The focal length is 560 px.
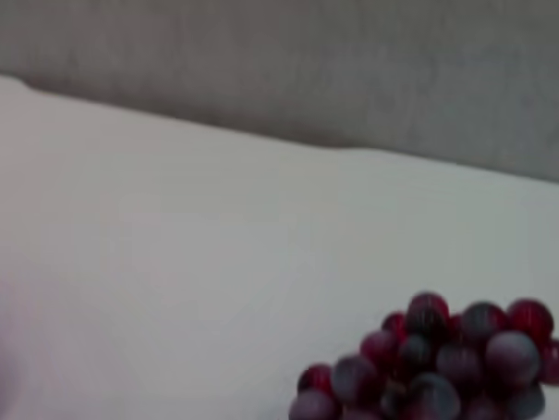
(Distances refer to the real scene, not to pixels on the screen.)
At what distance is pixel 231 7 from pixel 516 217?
321 millimetres

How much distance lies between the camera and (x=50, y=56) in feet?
2.134

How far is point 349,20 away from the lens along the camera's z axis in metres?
0.505

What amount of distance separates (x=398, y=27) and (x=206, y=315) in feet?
1.048

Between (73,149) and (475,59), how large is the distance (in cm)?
35.4

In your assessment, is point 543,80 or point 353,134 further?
point 353,134

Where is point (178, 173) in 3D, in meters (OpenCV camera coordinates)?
(-0.083, -0.030, 0.462)

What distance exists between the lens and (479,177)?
501 millimetres

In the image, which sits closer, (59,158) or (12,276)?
(12,276)

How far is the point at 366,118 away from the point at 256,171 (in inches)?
5.65

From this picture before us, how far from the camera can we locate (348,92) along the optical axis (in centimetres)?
54.6

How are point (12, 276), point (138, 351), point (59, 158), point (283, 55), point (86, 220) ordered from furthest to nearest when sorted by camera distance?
1. point (283, 55)
2. point (59, 158)
3. point (86, 220)
4. point (12, 276)
5. point (138, 351)

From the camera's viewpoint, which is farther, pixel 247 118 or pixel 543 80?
pixel 247 118

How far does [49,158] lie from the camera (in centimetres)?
46.4

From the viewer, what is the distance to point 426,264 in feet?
1.235

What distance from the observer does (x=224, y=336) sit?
0.977ft

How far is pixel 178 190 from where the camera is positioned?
438mm

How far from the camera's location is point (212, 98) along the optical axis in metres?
0.610

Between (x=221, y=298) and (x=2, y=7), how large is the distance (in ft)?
1.628

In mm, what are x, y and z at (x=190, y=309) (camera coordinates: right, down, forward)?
(-50, 56, 314)

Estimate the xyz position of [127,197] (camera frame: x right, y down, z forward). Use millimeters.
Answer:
(-113, -9, 420)

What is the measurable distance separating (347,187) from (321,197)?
3.2 centimetres

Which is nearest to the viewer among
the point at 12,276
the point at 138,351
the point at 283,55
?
the point at 138,351
